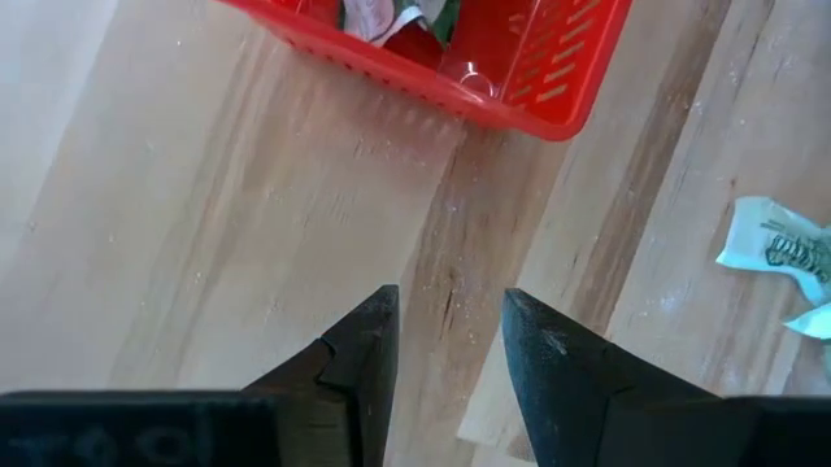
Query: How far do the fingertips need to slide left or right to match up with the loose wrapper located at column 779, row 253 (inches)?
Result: right 5.5 in
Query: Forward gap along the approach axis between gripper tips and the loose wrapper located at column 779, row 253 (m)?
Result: 0.064 m
